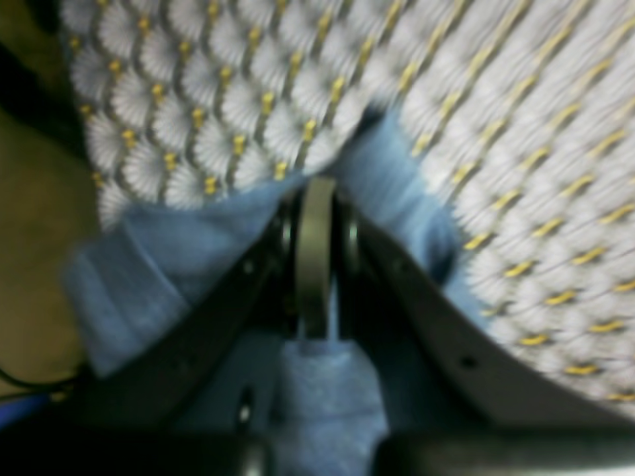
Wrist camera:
**I'd like the distance from the camera to point (116,262). Answer in centimeters.**
15.8 cm

**I'd like the distance from the camera to point (528,111). Answer in centimeters.**
19.2 cm

**I'd like the distance from the camera to point (115,166). Answer in centimeters.**
19.5 cm

**I'd like the distance from the camera to point (608,385). Answer in centimeters.**
18.4 cm

**I'd like the distance from the camera to point (585,306). Answer in centimeters.**
18.7 cm

**I'd like the distance from the camera to point (618,318). Answer in centimeters.**
18.6 cm

**How far is point (618,318) located from point (608,385)? Answer in centimeters.**
3.5 cm

